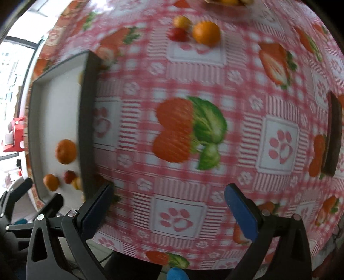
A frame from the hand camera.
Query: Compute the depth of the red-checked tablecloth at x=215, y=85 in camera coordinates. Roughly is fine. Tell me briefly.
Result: It's roughly 14 centimetres from the lens.
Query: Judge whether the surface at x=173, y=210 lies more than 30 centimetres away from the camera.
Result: no
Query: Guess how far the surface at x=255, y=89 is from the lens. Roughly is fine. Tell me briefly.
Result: That's 13 centimetres.
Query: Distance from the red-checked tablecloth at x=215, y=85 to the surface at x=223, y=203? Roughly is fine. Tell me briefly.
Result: It comes to 15 centimetres.
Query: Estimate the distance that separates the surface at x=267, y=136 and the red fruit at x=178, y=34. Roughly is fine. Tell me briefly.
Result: Just about 18 centimetres.
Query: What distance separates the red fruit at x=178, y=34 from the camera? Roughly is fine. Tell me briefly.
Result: Roughly 13 centimetres.
